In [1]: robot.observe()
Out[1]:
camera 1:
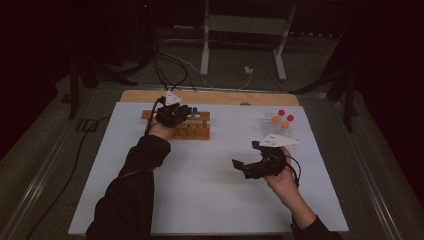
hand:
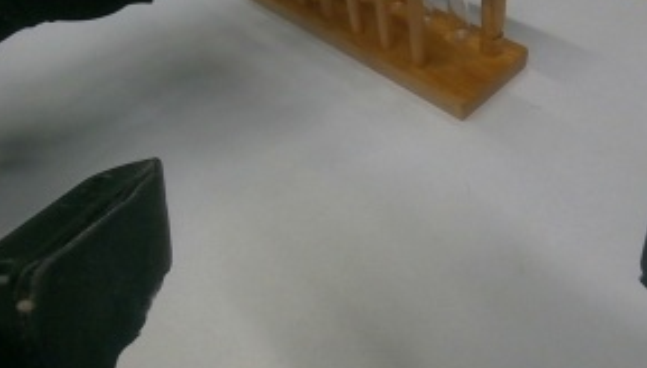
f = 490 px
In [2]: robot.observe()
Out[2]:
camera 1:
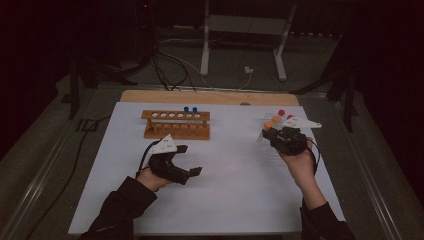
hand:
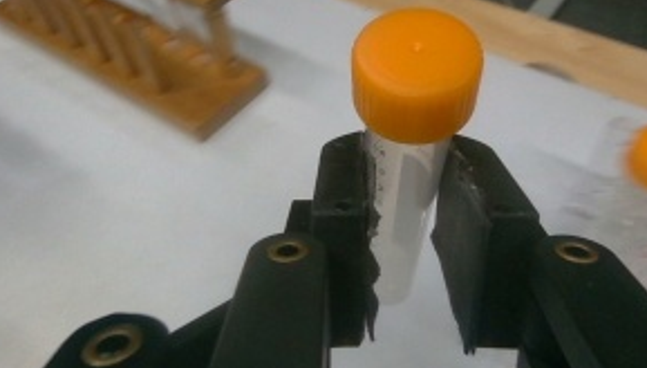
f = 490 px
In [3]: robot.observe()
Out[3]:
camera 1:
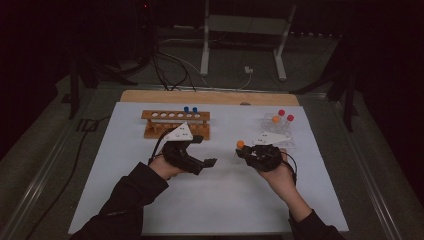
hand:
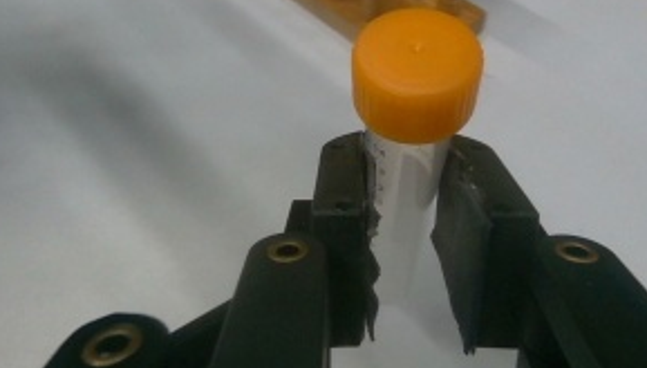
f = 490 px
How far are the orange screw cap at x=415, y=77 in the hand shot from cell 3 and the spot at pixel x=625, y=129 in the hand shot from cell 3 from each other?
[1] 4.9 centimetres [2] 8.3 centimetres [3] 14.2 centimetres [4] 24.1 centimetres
[4] 24.1 centimetres
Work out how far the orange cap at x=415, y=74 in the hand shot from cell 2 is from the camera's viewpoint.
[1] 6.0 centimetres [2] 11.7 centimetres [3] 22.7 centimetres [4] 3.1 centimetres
[1] 6.0 centimetres
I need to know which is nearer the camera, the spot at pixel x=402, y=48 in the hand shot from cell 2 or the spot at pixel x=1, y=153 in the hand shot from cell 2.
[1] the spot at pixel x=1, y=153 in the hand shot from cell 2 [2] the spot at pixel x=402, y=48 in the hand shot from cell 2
[2] the spot at pixel x=402, y=48 in the hand shot from cell 2
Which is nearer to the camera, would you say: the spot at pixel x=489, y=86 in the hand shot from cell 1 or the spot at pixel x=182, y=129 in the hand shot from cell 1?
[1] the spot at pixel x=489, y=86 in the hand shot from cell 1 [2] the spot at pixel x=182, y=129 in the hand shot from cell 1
[1] the spot at pixel x=489, y=86 in the hand shot from cell 1
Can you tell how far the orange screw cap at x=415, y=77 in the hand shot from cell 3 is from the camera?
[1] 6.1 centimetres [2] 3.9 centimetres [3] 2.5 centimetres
[1] 6.1 centimetres
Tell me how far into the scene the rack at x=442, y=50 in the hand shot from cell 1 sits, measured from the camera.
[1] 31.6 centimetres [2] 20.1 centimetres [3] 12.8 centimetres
[1] 31.6 centimetres
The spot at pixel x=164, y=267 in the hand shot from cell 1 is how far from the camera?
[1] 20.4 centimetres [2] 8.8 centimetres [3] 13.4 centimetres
[2] 8.8 centimetres
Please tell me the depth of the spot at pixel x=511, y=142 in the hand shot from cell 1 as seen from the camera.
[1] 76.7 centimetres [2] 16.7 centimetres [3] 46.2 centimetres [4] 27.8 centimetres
[4] 27.8 centimetres
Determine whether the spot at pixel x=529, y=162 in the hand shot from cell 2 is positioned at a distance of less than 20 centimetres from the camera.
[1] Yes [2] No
[2] No
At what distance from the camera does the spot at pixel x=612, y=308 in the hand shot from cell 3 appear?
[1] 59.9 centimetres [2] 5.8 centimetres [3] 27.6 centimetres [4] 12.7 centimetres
[2] 5.8 centimetres
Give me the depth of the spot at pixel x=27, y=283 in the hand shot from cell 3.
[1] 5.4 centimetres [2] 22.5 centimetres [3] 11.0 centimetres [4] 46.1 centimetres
[2] 22.5 centimetres
